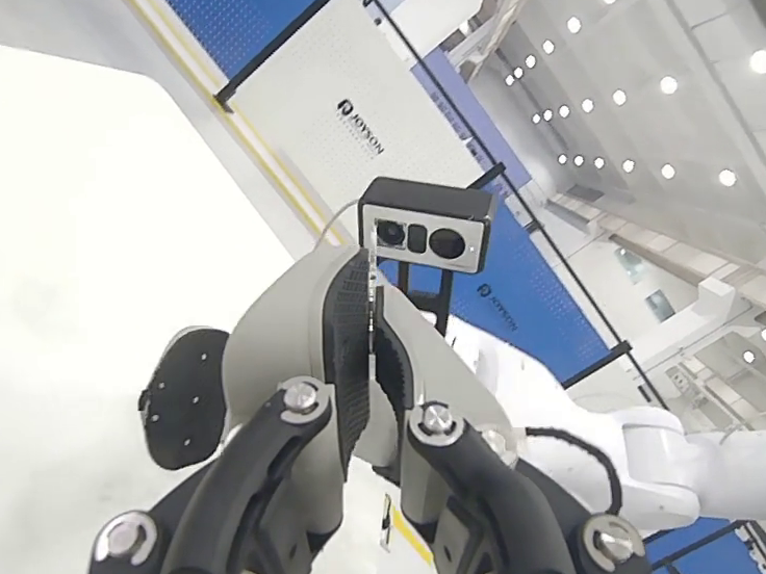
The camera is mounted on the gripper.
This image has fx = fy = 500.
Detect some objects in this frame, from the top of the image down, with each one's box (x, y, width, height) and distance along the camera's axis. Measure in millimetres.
black depth camera: [359, 178, 140, 95]; 238 mm
blue partition panel: [411, 203, 197, 177]; 3183 mm

